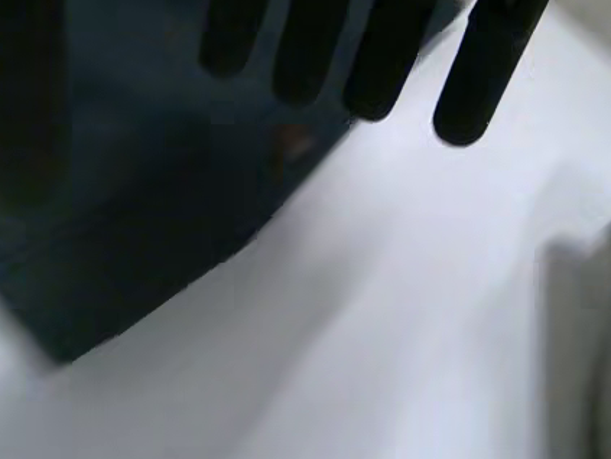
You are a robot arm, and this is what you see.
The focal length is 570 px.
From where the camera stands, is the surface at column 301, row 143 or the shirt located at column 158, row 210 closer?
The shirt located at column 158, row 210.
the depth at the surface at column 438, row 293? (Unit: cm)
28.7 cm.
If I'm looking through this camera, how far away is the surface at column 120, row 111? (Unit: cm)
24.3 cm.
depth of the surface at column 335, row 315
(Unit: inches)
9.9 in.
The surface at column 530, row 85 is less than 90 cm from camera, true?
Yes.
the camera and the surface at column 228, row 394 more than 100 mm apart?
Yes.
